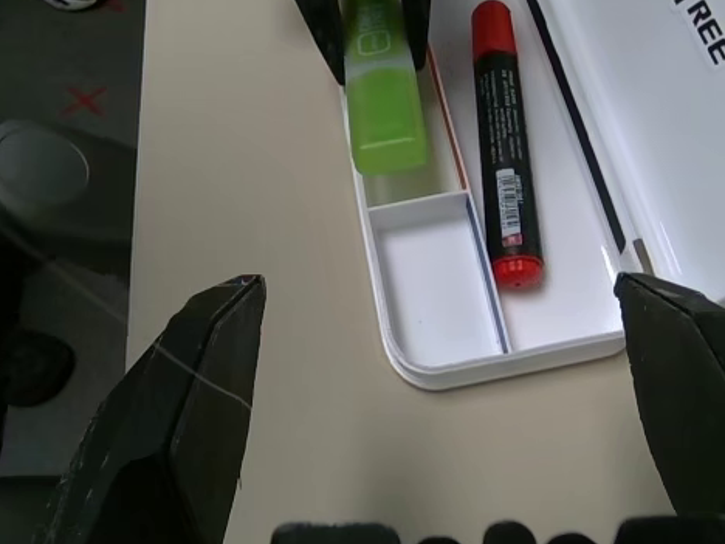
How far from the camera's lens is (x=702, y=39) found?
0.603 feet

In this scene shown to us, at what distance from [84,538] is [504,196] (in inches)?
6.62

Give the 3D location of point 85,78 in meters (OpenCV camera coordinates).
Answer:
(-0.569, -0.400, 1.274)

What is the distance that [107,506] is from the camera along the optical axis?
0.241 feet

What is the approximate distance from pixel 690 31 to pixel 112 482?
204 millimetres

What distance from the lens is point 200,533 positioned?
8.8cm

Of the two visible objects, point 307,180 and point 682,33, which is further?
point 307,180

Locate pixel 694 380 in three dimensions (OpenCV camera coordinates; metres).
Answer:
(0.050, 0.016, 0.090)

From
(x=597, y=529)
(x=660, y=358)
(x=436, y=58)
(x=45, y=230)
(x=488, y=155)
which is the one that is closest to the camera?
(x=660, y=358)

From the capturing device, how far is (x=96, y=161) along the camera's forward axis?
43.0cm

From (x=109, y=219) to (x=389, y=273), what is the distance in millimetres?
286

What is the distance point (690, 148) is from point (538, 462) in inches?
4.32

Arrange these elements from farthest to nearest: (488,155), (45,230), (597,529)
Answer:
(45,230) > (488,155) > (597,529)

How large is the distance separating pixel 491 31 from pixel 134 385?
0.20 meters

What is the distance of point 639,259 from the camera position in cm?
19.7

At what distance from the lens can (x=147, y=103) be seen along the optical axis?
256 mm

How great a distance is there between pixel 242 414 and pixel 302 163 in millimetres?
144

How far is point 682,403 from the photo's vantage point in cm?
9.3

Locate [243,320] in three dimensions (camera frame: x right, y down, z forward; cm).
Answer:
(-2.1, 0.9, 11.2)

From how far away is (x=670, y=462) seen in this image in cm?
9.6

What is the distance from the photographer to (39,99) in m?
1.26

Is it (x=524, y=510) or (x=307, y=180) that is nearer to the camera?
(x=524, y=510)
